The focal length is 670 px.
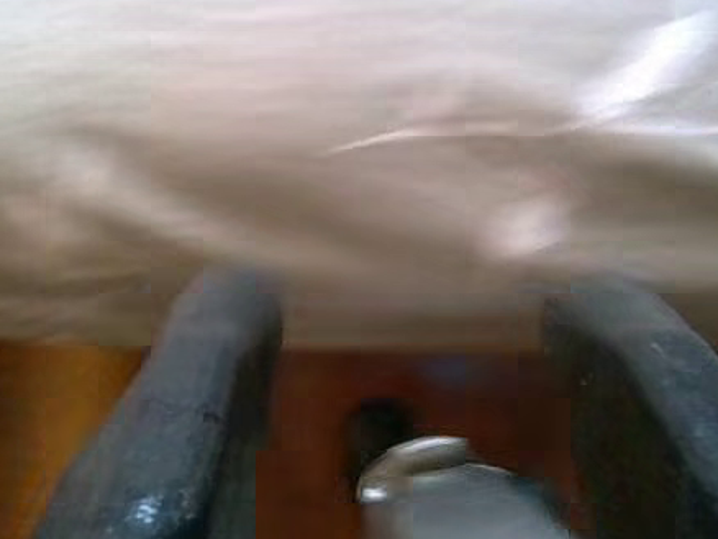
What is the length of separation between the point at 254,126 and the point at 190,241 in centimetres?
5.2

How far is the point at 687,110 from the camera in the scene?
20.0 cm

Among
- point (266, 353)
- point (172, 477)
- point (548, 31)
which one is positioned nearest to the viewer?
point (172, 477)

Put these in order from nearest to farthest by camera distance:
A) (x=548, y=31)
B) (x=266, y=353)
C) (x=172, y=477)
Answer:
(x=172, y=477), (x=266, y=353), (x=548, y=31)

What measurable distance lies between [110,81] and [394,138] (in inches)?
3.75

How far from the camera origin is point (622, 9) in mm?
198

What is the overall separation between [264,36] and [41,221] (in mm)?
106

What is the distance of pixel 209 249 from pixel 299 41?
0.08 metres

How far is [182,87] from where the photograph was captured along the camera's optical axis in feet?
0.70

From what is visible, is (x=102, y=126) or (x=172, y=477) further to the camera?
(x=102, y=126)

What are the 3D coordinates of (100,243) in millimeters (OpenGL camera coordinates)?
(-94, 9, -239)

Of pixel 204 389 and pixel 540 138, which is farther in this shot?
pixel 540 138

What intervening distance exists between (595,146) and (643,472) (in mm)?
153

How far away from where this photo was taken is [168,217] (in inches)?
9.12

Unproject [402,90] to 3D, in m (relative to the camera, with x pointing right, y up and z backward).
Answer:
(0.013, 0.055, -0.202)

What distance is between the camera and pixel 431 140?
8.19 inches

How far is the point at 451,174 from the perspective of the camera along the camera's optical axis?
213 mm

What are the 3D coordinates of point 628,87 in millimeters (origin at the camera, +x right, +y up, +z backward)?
(81, 55, -199)

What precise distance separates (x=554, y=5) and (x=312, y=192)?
0.10 metres

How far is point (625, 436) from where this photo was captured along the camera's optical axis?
0.07m

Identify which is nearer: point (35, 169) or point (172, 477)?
point (172, 477)

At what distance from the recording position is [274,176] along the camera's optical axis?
21.8cm

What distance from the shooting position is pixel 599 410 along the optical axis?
0.265 ft
